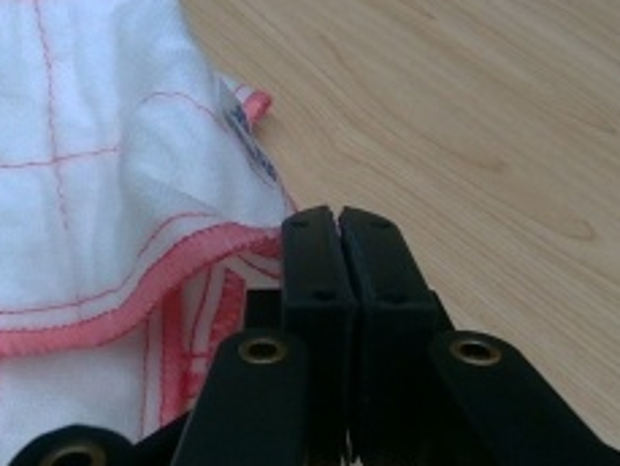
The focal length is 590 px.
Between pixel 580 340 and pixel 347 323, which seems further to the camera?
pixel 580 340

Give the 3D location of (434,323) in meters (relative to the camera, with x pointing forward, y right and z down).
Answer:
(0.080, 0.017, 0.012)

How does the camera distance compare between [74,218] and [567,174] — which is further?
[567,174]

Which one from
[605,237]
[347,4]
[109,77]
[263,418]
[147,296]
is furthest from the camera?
[347,4]

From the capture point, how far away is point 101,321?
12.4 cm

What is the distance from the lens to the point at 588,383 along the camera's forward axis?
0.626 feet

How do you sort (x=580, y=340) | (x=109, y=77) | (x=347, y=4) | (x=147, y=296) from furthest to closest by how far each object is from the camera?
1. (x=347, y=4)
2. (x=580, y=340)
3. (x=109, y=77)
4. (x=147, y=296)

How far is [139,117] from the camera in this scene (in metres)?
0.13

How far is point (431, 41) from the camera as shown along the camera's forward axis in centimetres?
27.7

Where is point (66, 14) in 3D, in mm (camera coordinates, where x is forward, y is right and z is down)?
(141, -60, -54)

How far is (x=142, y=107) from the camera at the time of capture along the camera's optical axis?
0.13 meters

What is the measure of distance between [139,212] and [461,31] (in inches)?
8.60

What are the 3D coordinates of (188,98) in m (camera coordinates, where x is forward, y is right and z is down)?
(0.132, -0.028, -0.030)

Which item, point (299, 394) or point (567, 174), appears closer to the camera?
point (299, 394)

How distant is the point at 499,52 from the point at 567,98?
38 mm

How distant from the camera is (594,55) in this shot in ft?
0.97

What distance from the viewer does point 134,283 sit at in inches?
4.69

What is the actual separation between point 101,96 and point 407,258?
8.8 centimetres

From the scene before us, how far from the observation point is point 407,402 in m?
0.08

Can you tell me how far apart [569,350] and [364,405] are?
0.459 feet

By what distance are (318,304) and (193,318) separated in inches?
3.12

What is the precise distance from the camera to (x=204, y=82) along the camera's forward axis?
5.51 inches

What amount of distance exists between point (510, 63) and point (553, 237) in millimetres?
98
